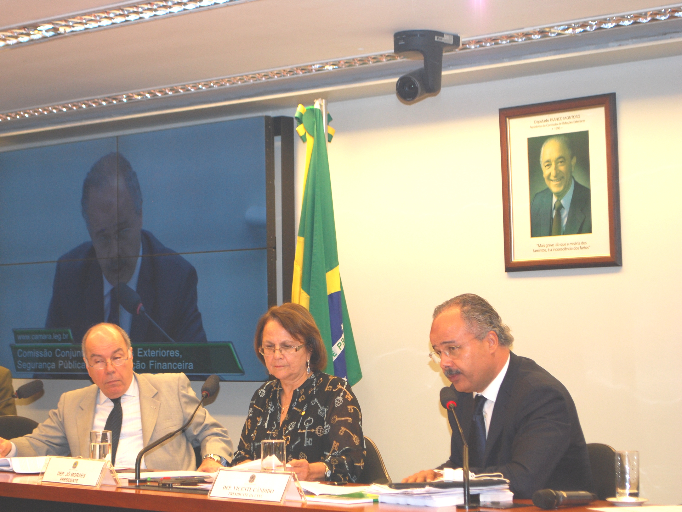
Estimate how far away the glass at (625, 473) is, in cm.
448.3
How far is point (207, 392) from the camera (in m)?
5.409
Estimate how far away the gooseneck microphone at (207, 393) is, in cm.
543.8
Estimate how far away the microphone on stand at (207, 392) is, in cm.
543.8
